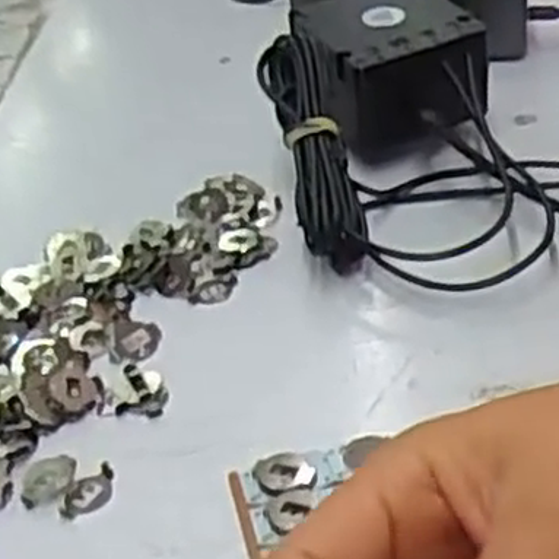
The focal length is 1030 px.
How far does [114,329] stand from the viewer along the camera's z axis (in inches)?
16.74

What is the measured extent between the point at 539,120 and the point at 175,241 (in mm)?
197

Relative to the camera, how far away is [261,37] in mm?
665

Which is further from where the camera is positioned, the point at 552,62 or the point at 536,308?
the point at 552,62

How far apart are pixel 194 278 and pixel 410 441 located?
228mm

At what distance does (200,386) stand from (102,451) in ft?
0.145

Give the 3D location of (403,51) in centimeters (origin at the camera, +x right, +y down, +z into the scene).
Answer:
(5.6, -10.1, 47.0)

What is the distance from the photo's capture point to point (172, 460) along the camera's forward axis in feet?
1.207

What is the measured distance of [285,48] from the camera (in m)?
0.468

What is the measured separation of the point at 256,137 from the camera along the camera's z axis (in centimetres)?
66.6

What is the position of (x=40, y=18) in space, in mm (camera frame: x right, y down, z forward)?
(-150, -164, 696)

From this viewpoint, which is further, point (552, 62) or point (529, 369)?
point (552, 62)

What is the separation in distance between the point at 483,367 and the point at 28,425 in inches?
6.63

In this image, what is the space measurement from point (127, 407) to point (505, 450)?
198mm

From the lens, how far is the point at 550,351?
382 mm

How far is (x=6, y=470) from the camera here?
0.369 m

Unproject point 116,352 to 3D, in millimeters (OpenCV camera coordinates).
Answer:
(-63, 29, 414)

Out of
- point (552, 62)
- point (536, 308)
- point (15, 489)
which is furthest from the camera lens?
point (552, 62)

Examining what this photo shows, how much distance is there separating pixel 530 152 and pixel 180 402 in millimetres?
229

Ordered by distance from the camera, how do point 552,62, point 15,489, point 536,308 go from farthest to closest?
point 552,62, point 536,308, point 15,489

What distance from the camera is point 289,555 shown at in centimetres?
21.1

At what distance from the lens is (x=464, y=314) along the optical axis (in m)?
0.406
